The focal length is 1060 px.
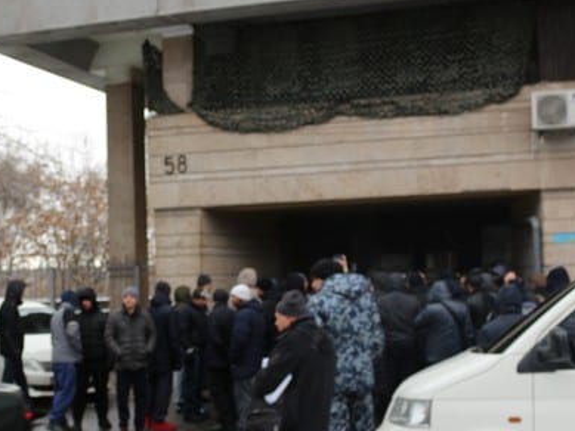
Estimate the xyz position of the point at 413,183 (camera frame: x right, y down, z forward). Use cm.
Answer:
(204, -51, 1786)

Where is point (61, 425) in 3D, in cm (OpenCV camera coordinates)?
(-279, 260, 1285)

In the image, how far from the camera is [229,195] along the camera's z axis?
18497 millimetres

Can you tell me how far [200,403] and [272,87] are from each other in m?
6.29

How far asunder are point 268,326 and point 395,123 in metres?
6.47

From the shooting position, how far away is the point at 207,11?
17.4 metres

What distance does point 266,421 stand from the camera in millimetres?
6685

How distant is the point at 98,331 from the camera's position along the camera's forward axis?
41.9 feet

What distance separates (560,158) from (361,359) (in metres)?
10.2

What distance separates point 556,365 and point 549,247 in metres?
11.1

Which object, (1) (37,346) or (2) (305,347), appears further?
(1) (37,346)

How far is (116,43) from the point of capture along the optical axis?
20.0 meters

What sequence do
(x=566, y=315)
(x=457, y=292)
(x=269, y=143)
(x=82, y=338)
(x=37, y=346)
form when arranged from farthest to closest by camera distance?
(x=269, y=143) > (x=37, y=346) > (x=82, y=338) > (x=457, y=292) > (x=566, y=315)

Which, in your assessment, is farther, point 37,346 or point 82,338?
point 37,346

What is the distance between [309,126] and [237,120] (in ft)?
4.17

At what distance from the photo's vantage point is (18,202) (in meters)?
45.6

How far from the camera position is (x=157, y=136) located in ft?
62.3

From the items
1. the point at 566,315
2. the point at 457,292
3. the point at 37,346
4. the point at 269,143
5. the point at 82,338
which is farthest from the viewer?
the point at 269,143

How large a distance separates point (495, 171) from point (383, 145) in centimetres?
185

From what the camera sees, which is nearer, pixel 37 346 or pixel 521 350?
pixel 521 350

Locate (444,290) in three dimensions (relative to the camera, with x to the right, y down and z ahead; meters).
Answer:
(1.41, 0.68, 9.85)

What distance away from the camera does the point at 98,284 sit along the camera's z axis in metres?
39.7

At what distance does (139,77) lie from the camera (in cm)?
2271
